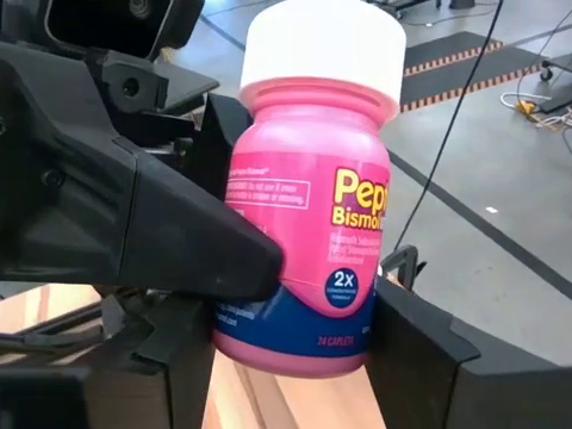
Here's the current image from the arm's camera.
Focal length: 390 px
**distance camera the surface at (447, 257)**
Approximately 180.8 centimetres.

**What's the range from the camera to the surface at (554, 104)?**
Maybe 262.2 centimetres.

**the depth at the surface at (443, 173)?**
I'd estimate 227.0 centimetres.

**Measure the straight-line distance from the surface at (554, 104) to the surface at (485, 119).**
Somewhere around 42.2 centimetres.

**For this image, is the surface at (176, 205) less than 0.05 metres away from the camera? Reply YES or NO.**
NO

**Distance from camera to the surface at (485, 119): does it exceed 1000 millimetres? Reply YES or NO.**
YES

